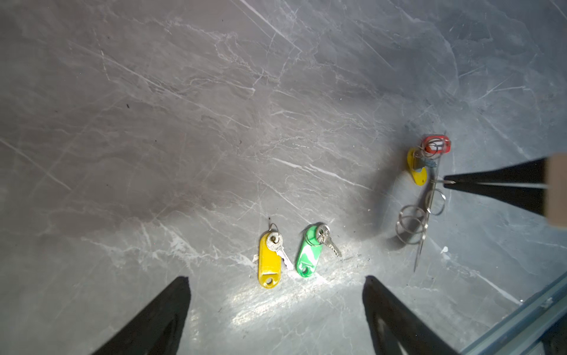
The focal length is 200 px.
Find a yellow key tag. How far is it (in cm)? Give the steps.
Position in the image: (268, 259)
Edge pixels: (258, 259), (281, 260)
Span in pixels = √((281 − 258)² + (260 − 259)²) = 23 px
Physical span ≈ 2.2 cm
Distance = focal length × physical span ÷ span in pixels = 200 × 2.2 ÷ 23 = 19.1 cm
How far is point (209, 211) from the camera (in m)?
0.181
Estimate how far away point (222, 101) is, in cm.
18.9
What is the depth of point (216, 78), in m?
0.189
